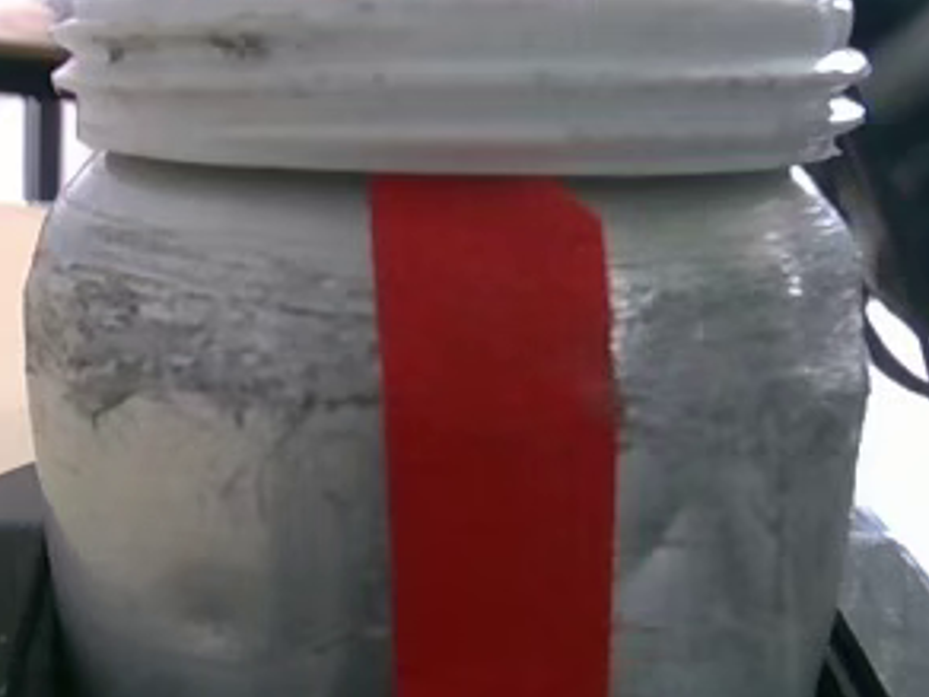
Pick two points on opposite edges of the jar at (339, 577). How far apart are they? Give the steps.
Real size ≈ 4.2 cm
Opposite edges: (55, 577), (844, 577)
Size in the image = 844 - 55 = 789 px
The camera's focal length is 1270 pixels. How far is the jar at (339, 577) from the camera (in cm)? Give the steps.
Depth = focal length * real size / size in the image = 1270 * 4.2 / 789 = 6.8 cm
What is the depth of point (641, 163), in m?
0.061
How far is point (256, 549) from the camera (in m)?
0.061
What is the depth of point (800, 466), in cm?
6.2
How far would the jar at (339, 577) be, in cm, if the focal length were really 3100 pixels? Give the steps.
Depth = focal length * real size / size in the image = 3100 * 4.2 / 789 = 16.5 cm
